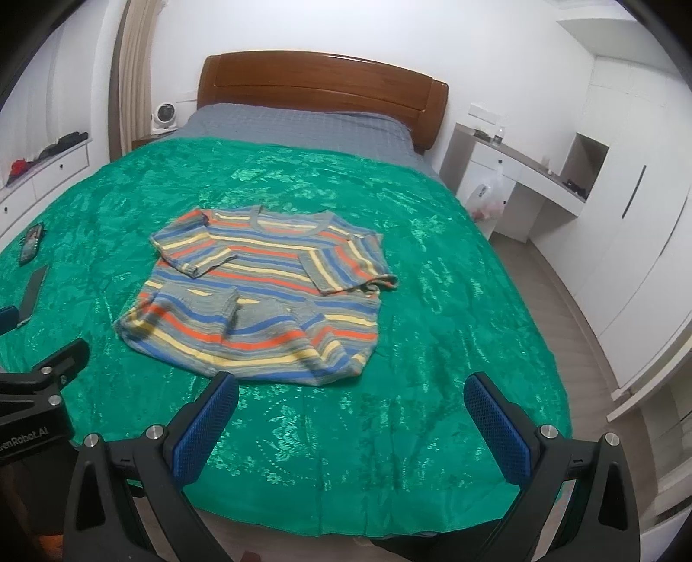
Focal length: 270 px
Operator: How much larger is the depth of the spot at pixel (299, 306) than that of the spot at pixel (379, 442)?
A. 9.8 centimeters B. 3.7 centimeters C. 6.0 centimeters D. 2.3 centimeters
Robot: A
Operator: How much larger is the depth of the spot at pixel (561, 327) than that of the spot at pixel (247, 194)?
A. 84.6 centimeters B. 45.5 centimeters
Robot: A
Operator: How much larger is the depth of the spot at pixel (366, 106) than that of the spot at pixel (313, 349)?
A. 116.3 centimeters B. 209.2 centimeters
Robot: A
